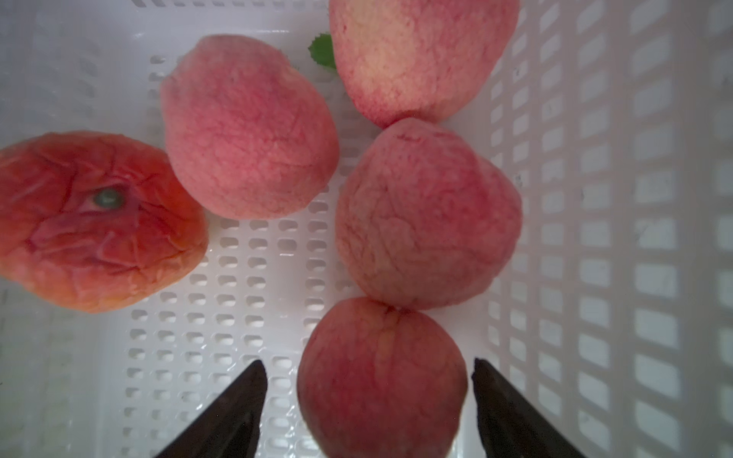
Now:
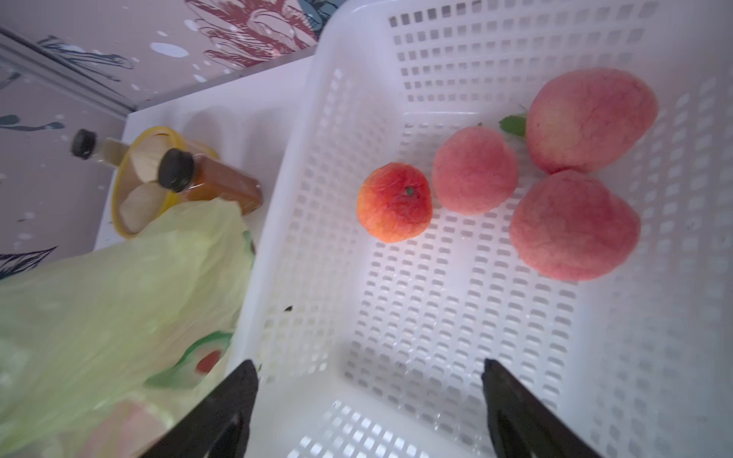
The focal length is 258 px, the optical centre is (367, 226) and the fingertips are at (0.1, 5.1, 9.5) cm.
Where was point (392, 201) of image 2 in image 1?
[42, 236]
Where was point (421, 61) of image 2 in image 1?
out of view
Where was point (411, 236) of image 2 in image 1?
[161, 283]
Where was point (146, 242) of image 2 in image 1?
out of view
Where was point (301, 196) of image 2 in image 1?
out of view
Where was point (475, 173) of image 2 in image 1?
[223, 141]
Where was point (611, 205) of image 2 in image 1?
[484, 182]
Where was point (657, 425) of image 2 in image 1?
out of view
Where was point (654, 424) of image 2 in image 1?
out of view
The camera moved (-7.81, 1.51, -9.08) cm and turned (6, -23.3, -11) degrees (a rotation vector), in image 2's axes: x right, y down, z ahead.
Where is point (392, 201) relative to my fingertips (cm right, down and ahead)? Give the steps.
Match in image 1: (42, 236)
Lens distortion: small
Corrected for the turn = (42, 236) rotated by (-6, 23.3, 11) degrees = (229, 221)
Shift in x = 229 - 392 = -163 px
Pixels from centre = 229 - 367 = -138 px
Depth = (focal length · move right - pixels from centre · move ahead) / shift = (258 · (-7.81) - (-138) · (-9.08)) / (-163) = (-2014.98 - 1253.04) / (-163) = -3268.02 / (-163) = 20.0 cm
Right of the camera = (x - centre x) · depth / focal length = (392 - 367) · 20.0 / 258 = 1.9 cm
Down from the camera = (y - centre y) · depth / focal length = (201 - 226) · 20.0 / 258 = -1.9 cm
Offset = (right, down, depth) - fingertips = (1.9, -1.9, 20.0) - (0.1, 5.1, 9.5) = (1.8, -7.0, 10.5) cm
Would closing now pinch that exact spot? no
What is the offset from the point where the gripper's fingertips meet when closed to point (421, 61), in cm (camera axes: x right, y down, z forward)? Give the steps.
Match in image 1: out of view, so can't triangulate
Estimated depth ≈ 22.8 cm
Right of the camera ≈ 4.8 cm
Down from the camera ≈ -13.6 cm
Offset = (right, down, depth) - fingertips = (4.8, -13.6, 22.8) - (0.1, 5.1, 9.5) = (4.7, -18.7, 13.3) cm
Would closing now pinch that exact spot? no
